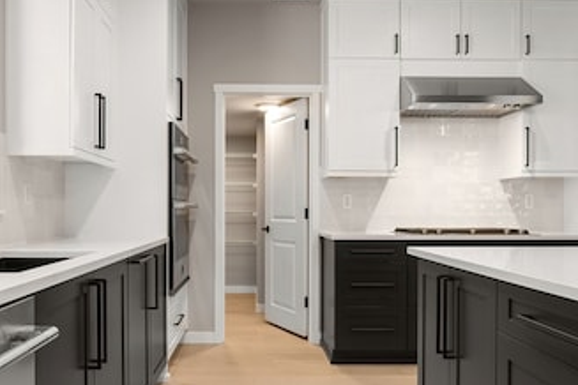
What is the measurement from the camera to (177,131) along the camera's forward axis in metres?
3.54

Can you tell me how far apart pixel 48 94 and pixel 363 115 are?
2349 millimetres

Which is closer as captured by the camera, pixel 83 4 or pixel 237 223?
pixel 83 4

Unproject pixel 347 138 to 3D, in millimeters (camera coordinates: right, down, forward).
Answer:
(433, -403, 4170)

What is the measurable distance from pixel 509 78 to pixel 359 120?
46.0 inches

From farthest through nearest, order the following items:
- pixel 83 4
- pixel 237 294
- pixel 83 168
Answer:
pixel 237 294 > pixel 83 168 > pixel 83 4

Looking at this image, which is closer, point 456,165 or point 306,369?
point 306,369

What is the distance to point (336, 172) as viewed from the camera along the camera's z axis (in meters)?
4.18

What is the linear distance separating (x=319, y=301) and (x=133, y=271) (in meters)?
2.30

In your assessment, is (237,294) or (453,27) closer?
(453,27)

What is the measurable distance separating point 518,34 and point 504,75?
33 centimetres

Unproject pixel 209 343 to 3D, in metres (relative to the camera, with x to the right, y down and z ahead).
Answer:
(-0.64, 1.21, 4.24)

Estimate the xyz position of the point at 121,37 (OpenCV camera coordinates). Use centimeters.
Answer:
(-110, -100, 350)

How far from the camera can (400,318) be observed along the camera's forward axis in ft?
12.7

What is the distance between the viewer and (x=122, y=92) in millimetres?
3494

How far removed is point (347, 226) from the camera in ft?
14.7

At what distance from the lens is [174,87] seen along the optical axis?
3747mm

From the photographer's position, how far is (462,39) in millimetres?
4242

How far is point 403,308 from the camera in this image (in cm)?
389

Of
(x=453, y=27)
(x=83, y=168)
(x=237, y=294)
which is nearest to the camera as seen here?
(x=83, y=168)

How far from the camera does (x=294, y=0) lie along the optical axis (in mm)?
4480

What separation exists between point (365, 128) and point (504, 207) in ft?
4.62

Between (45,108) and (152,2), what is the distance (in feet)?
4.21
